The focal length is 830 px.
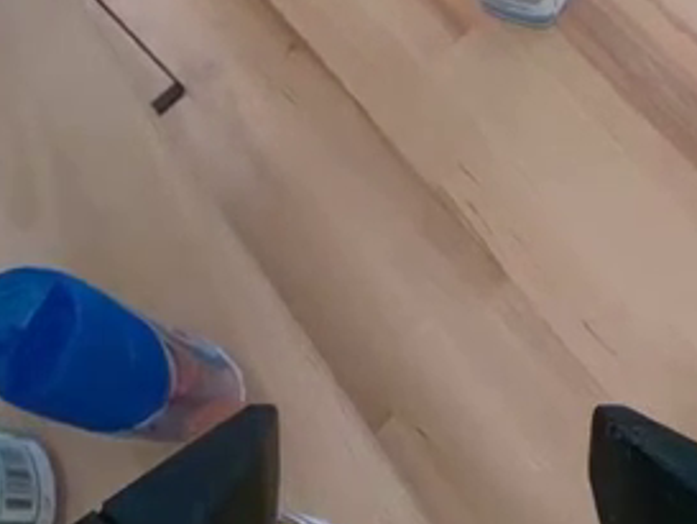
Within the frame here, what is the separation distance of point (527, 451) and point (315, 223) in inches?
7.09

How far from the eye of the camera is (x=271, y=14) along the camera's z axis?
554 mm

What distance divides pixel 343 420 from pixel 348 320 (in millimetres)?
176

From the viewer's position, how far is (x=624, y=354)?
1.356 feet

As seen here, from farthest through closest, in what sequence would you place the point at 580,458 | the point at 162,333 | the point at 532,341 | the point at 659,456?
the point at 532,341 → the point at 580,458 → the point at 162,333 → the point at 659,456

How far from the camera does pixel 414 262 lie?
18.34 inches

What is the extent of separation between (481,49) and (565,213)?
0.117 m

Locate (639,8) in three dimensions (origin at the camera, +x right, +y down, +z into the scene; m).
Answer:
(0.165, -0.143, 0.471)

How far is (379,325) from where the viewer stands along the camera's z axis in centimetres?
46.1

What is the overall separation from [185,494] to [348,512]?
0.709 ft

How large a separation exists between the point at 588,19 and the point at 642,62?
4.3cm

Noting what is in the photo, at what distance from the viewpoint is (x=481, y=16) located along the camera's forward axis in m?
0.502

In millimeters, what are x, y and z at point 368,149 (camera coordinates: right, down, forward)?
(13, -67, 498)

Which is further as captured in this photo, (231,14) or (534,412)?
(231,14)

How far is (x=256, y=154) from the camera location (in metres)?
0.524

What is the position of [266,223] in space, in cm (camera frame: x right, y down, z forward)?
(-4.9, -2.3, 50.5)

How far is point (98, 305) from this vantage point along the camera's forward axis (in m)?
0.243

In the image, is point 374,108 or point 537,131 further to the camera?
point 374,108

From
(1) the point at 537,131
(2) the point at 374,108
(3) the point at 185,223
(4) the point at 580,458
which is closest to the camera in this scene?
(3) the point at 185,223

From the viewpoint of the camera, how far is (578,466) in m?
0.404

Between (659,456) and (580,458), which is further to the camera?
(580,458)

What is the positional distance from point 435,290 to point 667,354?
0.411ft

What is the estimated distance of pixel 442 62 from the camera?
501 millimetres
